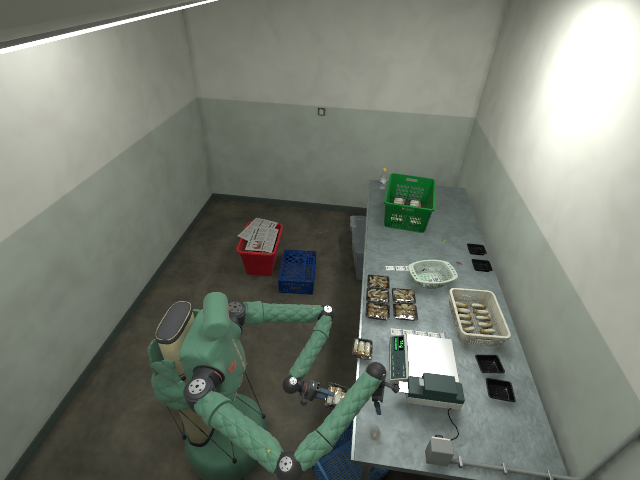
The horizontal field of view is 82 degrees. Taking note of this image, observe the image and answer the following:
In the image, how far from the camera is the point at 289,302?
11.774 feet

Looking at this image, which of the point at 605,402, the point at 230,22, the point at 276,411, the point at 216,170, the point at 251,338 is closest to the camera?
the point at 605,402

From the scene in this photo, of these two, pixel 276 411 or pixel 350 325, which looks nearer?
pixel 276 411

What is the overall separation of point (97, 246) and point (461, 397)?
2.73m

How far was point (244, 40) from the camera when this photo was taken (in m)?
3.82

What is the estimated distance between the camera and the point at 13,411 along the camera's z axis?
226.7cm

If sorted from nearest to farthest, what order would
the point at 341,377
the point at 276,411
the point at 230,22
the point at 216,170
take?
the point at 276,411 → the point at 341,377 → the point at 230,22 → the point at 216,170

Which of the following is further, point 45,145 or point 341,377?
point 341,377

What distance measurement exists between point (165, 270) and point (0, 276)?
5.972ft

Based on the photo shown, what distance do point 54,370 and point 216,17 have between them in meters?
3.44

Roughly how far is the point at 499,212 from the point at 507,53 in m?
1.42

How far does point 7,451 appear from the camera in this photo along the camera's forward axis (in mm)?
2255

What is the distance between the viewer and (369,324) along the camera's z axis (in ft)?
7.82

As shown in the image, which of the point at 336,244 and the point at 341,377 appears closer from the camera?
the point at 341,377

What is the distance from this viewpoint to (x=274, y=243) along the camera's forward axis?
3994 millimetres

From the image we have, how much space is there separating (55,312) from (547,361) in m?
3.12

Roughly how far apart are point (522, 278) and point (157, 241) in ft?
10.68

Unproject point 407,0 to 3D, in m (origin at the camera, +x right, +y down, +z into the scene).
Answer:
(0.810, -2.218, 3.425)

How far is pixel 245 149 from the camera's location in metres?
4.56

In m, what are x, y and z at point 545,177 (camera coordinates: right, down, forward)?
(1.418, -0.393, 2.326)

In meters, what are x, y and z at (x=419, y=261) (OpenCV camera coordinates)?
(0.739, 0.160, 2.748)

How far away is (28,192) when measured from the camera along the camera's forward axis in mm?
2212

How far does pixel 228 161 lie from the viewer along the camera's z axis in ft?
15.38
